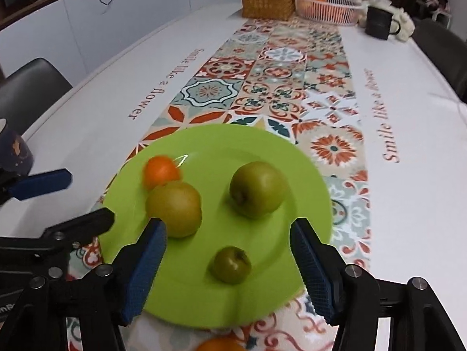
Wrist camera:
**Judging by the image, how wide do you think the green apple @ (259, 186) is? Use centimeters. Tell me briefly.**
Close to 4.9 cm.

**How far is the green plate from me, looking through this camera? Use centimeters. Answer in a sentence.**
Its depth is about 16.5 cm.

